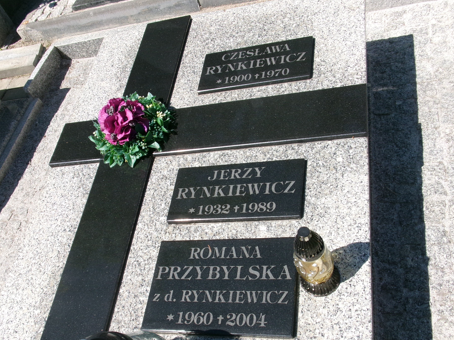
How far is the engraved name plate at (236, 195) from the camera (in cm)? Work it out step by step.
Edge pixels: (172, 194), (305, 188)
Actual size across the view: about 38.6 cm
Apparent size = sqrt((305 - 172)^2 + (194 - 188)^2) = 133 px
Focal length: about 470 px
Depth = focal length * actual size / apparent size = 470 * 38.6 / 133 = 136.4 cm
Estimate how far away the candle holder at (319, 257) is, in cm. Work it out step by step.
Edge pixels: (298, 229), (327, 295)
Actual size across the view: about 16.2 cm
Apparent size = sqrt((327 - 298)^2 + (295 - 229)^2) = 72 px
Depth = focal length * actual size / apparent size = 470 * 16.2 / 72 = 105.8 cm
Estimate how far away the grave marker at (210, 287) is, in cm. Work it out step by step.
Edge pixels: (152, 282), (297, 288)
Actual size across the view: about 37.9 cm
Apparent size = sqrt((297 - 152)^2 + (288 - 282)^2) = 145 px
Depth = focal length * actual size / apparent size = 470 * 37.9 / 145 = 122.8 cm
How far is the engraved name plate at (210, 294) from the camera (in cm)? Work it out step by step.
Edge pixels: (151, 284), (297, 290)
Actual size across the view: about 38.1 cm
Apparent size = sqrt((297 - 151)^2 + (290 - 284)^2) = 146 px
Depth = focal length * actual size / apparent size = 470 * 38.1 / 146 = 122.7 cm
